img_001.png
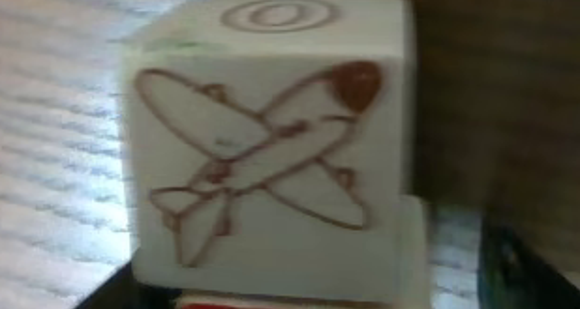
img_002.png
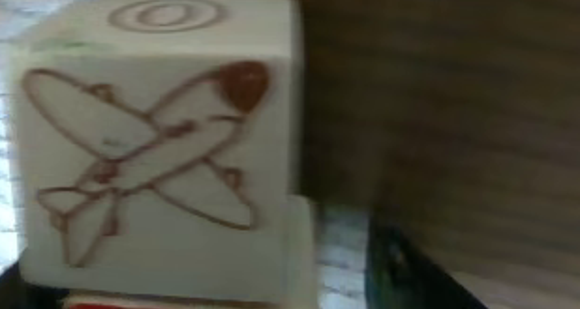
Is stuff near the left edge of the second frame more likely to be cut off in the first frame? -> No
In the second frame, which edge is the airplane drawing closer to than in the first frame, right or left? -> Left
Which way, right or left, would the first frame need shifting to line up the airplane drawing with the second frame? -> Left
